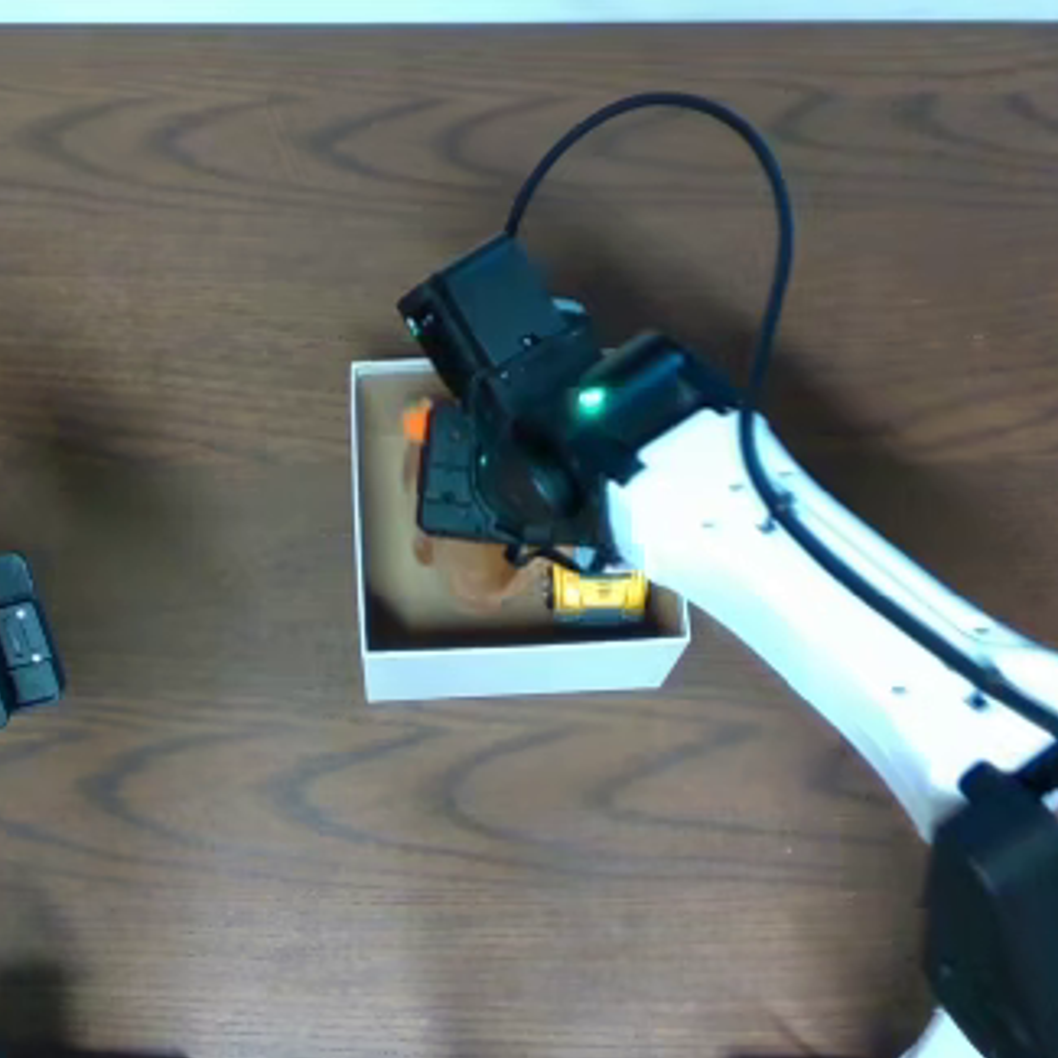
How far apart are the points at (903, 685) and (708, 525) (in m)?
0.093
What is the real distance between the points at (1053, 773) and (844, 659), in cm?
7.2
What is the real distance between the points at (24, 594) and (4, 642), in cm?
2.2
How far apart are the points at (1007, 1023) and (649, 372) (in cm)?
26.5
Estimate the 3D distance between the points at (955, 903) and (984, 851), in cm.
3.6
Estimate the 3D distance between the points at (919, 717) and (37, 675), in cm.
35.4
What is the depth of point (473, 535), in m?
0.761
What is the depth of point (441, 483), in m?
0.754
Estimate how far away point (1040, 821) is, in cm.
43.5
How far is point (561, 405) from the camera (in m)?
0.586
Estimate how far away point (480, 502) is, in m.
0.745
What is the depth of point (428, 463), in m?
0.754
